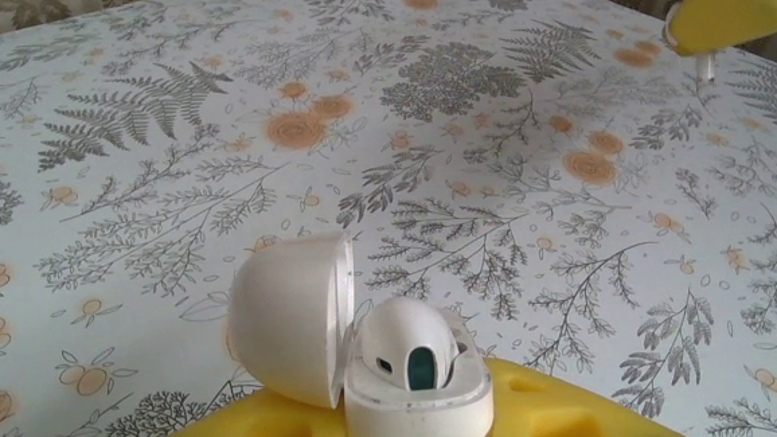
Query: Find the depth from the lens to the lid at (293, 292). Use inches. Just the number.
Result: 2.6
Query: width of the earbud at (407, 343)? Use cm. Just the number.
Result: 1.4
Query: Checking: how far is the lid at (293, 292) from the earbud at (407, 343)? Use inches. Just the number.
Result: 0.6
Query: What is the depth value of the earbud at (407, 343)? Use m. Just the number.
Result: 0.066
